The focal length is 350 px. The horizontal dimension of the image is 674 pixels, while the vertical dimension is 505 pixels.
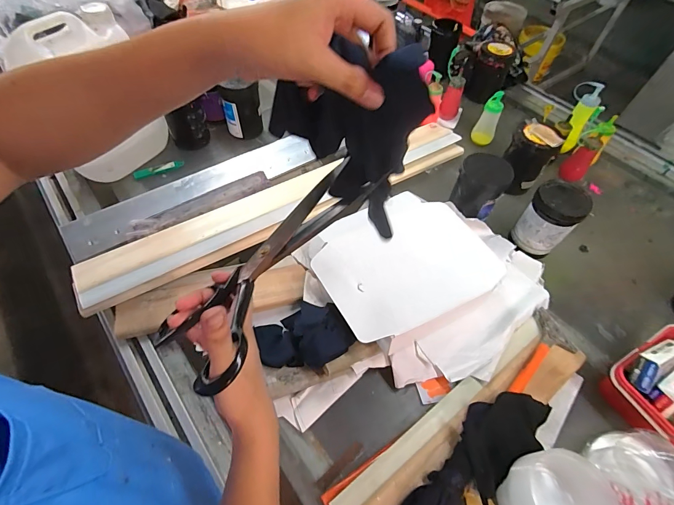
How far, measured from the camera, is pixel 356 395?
639 mm

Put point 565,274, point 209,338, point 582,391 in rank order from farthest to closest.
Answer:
1. point 565,274
2. point 582,391
3. point 209,338

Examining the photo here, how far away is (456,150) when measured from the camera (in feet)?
3.196

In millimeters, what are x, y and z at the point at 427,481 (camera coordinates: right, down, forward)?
(135, 345, 527)

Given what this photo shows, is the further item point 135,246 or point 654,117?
point 654,117

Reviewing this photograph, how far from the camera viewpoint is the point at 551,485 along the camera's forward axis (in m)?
0.505

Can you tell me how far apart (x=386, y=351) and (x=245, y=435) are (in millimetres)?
342

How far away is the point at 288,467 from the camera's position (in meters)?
0.566

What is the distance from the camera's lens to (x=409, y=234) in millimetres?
711

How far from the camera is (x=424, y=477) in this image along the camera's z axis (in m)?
0.533

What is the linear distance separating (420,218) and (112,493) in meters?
0.636

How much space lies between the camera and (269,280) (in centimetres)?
71.7

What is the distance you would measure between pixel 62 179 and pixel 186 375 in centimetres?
56.6

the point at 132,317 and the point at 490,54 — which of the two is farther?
the point at 490,54

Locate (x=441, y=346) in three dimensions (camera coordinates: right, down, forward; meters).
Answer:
(0.193, 0.175, 0.650)

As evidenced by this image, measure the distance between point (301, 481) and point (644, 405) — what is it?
55.9cm

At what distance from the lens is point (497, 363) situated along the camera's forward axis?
0.640 m

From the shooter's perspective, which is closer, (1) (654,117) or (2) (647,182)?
(2) (647,182)

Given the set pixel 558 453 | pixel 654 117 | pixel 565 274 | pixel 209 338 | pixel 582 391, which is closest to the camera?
pixel 209 338

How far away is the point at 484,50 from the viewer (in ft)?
3.458

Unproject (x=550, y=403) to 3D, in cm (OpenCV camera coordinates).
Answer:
(37.1, 26.3, 61.1)

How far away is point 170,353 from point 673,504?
0.800 meters

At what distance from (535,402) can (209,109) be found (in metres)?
0.986
